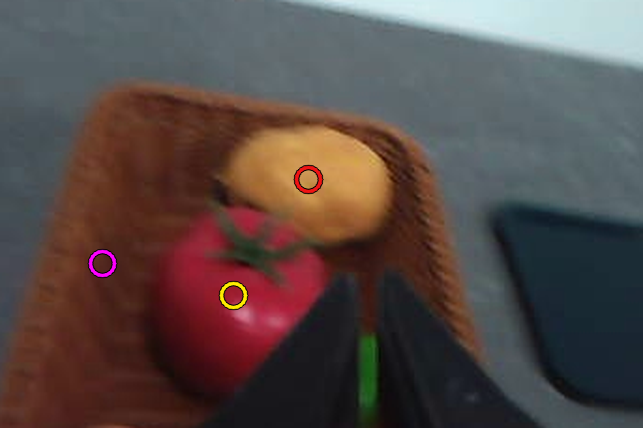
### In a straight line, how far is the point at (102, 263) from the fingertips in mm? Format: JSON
{"value_mm": 319}

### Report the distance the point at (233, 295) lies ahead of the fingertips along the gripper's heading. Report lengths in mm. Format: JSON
{"value_mm": 203}

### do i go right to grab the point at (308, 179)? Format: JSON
{"value": false}

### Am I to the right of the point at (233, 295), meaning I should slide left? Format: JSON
{"value": true}

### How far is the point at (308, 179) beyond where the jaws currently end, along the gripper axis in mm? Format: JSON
{"value_mm": 306}

